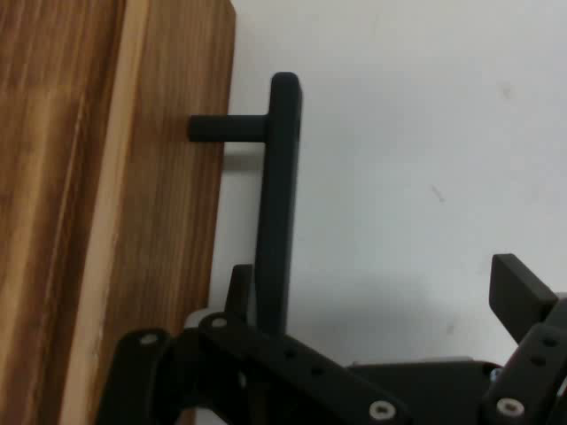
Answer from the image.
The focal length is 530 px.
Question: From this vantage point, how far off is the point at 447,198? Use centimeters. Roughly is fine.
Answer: approximately 26 cm

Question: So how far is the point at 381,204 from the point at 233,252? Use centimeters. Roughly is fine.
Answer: approximately 8 cm

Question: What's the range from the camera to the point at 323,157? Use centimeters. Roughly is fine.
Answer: approximately 28 cm

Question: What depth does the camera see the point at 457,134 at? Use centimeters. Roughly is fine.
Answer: approximately 27 cm

